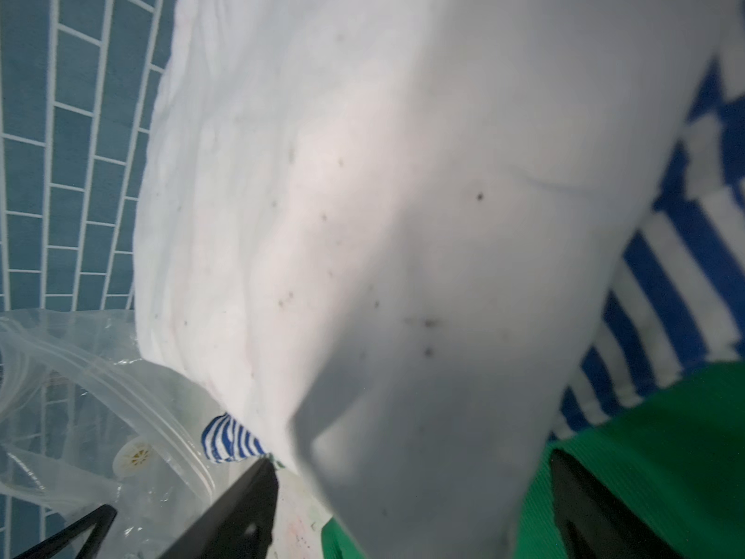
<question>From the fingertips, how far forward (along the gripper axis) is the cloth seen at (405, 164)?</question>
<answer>0.012 m.</answer>
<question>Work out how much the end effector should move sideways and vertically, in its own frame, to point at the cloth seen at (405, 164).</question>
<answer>Left: 0.002 m and up: 0.079 m.</answer>
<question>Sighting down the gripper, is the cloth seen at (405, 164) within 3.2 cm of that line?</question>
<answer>No.</answer>
